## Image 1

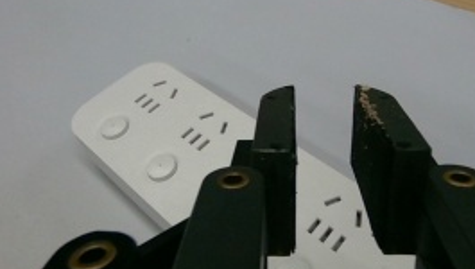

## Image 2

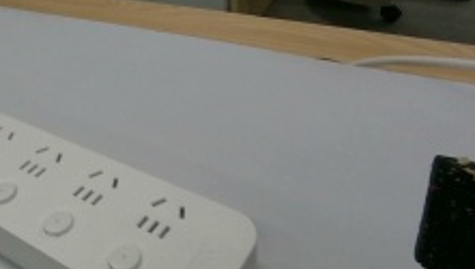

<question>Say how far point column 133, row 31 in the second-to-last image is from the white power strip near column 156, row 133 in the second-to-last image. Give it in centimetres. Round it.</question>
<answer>15 cm</answer>
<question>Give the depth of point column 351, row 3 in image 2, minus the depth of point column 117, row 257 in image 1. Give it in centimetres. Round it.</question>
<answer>178 cm</answer>
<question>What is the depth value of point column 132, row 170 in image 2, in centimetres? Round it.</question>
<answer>25 cm</answer>
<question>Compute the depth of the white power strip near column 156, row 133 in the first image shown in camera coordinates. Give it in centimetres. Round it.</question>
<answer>22 cm</answer>
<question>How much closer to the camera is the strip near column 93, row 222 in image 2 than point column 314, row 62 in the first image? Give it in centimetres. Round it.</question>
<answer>6 cm</answer>
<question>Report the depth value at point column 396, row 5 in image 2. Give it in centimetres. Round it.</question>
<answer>189 cm</answer>
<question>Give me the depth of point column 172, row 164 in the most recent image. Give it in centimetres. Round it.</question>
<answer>30 cm</answer>
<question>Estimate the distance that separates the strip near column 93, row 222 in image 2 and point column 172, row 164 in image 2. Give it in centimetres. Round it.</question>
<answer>9 cm</answer>
